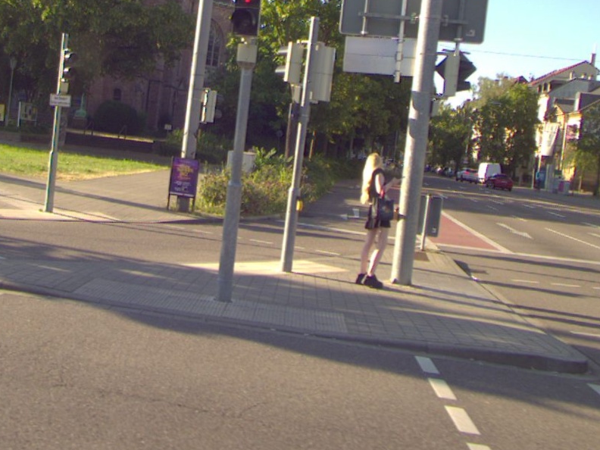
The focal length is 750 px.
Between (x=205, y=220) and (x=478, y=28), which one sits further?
(x=205, y=220)

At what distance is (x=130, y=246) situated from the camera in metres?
11.6

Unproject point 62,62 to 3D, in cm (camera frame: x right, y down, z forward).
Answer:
(-1279, -841, 3846)

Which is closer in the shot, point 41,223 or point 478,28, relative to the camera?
point 478,28

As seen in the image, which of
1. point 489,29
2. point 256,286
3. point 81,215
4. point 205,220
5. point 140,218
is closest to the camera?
point 256,286

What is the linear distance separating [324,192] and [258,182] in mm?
12385

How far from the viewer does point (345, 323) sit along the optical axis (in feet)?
25.4

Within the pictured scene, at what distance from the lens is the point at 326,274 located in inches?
434

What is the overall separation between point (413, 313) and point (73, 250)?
4.75m

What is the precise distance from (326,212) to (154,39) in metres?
19.6

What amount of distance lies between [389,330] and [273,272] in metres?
3.27

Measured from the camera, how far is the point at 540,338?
8304mm

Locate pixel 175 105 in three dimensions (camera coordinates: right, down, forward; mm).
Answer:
(-13059, -11973, 76319)

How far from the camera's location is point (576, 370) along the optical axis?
23.5ft

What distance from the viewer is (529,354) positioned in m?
7.18

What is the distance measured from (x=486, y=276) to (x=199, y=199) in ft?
27.5

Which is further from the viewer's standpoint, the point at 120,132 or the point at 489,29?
the point at 120,132

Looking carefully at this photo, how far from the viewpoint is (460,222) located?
2651 cm

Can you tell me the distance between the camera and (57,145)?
42.6 m

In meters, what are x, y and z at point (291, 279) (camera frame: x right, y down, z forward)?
(-0.15, 0.70, 10.18)

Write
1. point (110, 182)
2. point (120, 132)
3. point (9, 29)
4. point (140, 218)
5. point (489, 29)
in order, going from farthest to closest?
point (120, 132) > point (9, 29) > point (110, 182) > point (140, 218) > point (489, 29)

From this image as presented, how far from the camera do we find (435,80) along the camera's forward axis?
10.7m

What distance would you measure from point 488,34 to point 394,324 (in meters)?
5.01
